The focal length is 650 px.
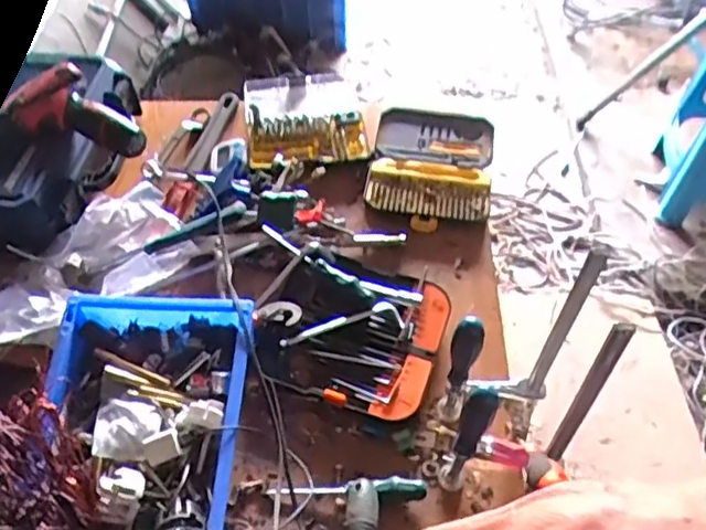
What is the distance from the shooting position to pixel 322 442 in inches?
30.59

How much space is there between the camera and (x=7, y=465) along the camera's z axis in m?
0.623

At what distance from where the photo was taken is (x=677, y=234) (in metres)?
1.968

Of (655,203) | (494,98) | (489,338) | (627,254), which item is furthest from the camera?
(494,98)

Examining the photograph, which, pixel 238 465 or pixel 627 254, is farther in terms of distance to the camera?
pixel 627 254

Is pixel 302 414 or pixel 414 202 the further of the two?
pixel 414 202

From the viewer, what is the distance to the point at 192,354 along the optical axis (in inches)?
29.71

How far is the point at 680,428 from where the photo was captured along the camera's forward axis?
157.7cm

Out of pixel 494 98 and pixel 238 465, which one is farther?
pixel 494 98

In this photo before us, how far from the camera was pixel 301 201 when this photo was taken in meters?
1.000

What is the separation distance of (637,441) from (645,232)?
2.442 ft

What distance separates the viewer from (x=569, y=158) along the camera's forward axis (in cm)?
226.7

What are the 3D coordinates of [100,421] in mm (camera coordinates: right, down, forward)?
(-271, 168, 702)

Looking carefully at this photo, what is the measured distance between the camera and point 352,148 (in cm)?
105.6

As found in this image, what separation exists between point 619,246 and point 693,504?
192.2 centimetres

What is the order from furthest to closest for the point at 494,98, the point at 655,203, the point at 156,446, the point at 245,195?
the point at 494,98
the point at 655,203
the point at 245,195
the point at 156,446

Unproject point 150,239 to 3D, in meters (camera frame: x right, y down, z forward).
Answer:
(-0.293, -0.038, 0.947)

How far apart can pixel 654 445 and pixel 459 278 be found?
3.037 feet

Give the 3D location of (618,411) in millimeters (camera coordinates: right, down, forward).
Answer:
(640, 353, 1579)

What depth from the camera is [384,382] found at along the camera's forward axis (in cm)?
80.8

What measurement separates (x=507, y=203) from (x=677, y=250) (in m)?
0.518

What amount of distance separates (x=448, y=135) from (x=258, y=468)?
0.591 metres

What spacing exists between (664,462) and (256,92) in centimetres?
122.6
